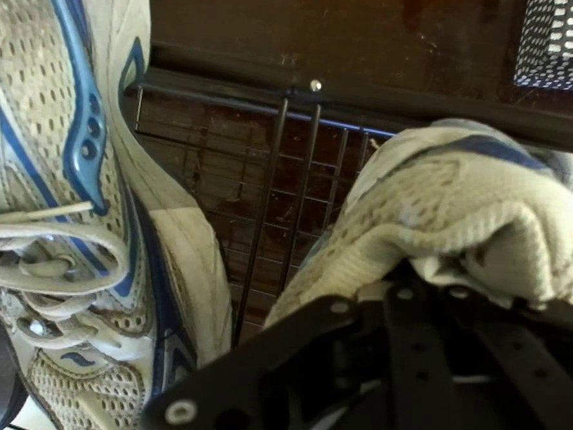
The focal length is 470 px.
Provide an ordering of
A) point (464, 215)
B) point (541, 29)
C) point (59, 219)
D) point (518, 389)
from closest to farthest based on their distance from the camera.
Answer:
point (518, 389)
point (464, 215)
point (59, 219)
point (541, 29)

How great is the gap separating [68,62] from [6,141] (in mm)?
33

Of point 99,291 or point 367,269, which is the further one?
point 99,291

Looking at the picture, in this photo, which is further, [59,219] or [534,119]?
[534,119]

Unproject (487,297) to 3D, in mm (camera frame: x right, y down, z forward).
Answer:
(55, 23, 125)

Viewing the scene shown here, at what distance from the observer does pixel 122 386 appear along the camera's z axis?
19.1cm

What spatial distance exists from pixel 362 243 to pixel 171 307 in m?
0.097

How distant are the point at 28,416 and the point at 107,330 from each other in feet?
0.453

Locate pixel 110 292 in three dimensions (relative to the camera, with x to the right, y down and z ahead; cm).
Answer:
(-6.4, 2.9, 17.9)

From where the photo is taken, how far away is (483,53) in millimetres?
477

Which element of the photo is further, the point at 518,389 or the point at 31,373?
the point at 31,373

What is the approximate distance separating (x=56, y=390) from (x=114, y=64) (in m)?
0.137

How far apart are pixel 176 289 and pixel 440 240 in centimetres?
12.0

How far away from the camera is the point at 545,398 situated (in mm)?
77

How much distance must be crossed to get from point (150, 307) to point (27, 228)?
2.06 inches

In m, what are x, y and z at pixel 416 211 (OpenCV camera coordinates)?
(0.034, -0.001, 0.121)

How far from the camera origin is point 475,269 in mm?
123

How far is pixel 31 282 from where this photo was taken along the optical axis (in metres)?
0.167

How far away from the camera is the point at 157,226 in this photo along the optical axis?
202 mm

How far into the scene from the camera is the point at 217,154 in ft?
1.947

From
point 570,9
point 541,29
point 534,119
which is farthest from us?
point 541,29

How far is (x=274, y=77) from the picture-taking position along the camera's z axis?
0.214 metres

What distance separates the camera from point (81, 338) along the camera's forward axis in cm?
18.2
